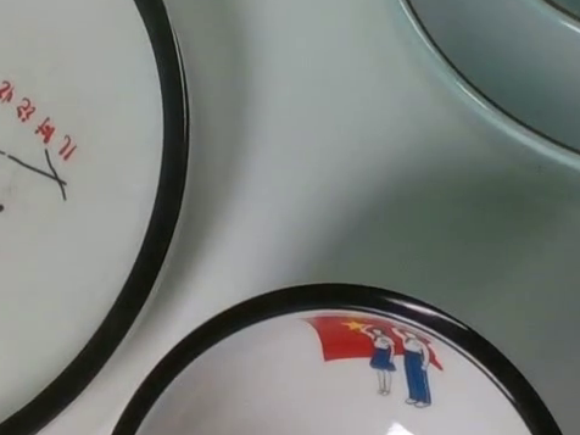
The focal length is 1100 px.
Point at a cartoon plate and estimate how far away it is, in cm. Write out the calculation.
Pixel: (333, 394)
Endpoints: (138, 389), (531, 389)
Span in pixels = 531 - 138 = 393 px
True span ≈ 9.4 cm
Distance = focal length · true span / span in pixels = 1100 · 9.4 / 393 = 26.3 cm
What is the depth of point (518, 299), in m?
0.305
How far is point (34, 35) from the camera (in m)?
0.342
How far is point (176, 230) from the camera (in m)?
0.327
